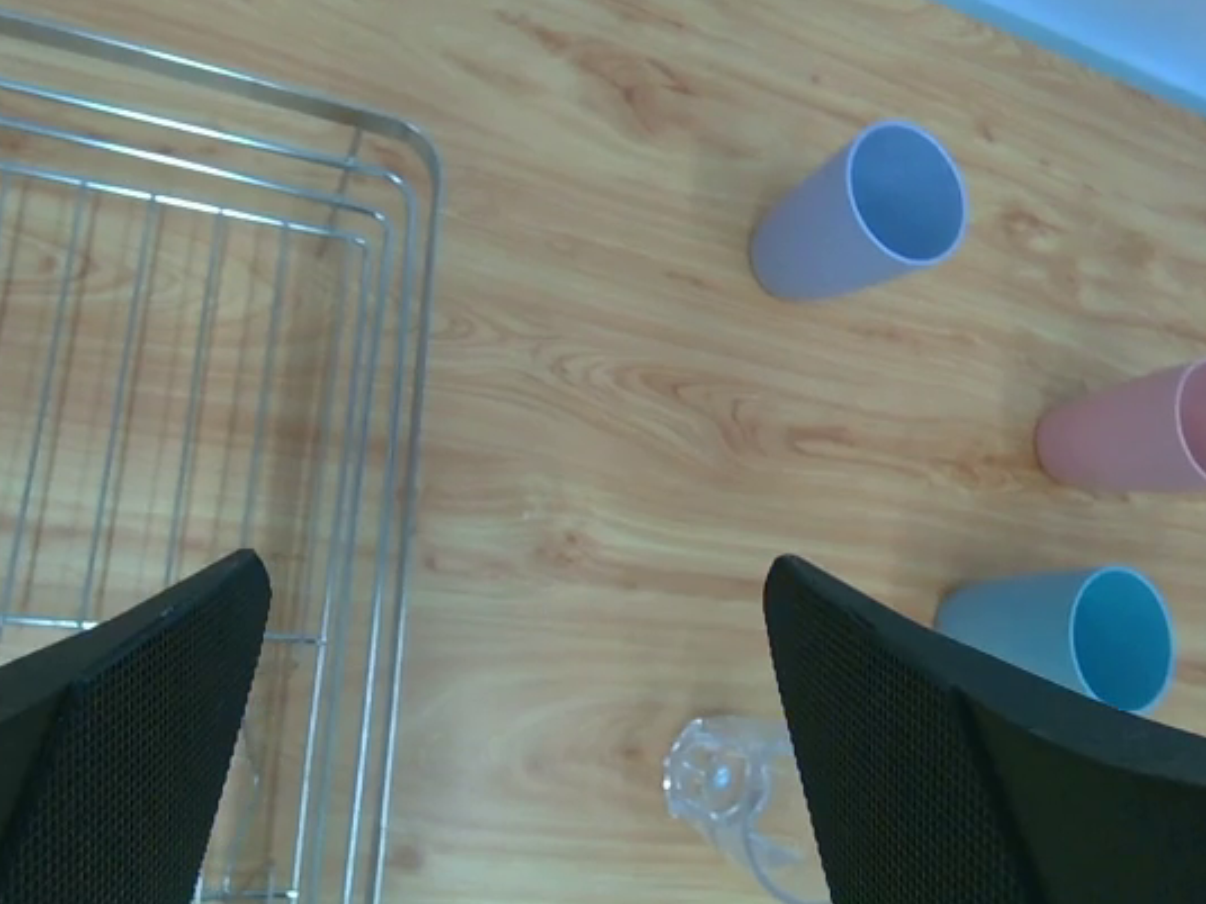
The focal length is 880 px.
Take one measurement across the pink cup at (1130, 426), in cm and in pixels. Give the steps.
Physical size ≈ 7.0 cm
Opposite edges: (1130, 381), (1130, 489)
Size in pixels = 489 - 381 = 108 px
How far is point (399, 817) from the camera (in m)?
0.421
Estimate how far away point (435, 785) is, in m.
0.430
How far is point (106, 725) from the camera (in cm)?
9.1
